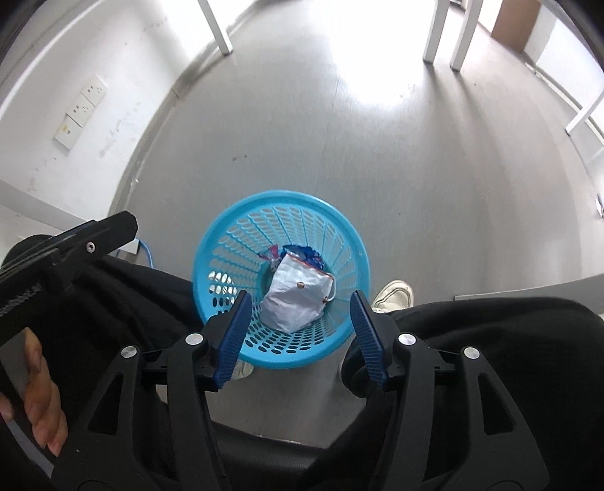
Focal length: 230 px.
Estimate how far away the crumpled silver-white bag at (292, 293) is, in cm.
44.5
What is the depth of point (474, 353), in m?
0.061
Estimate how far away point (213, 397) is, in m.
0.467
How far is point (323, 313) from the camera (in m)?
0.458
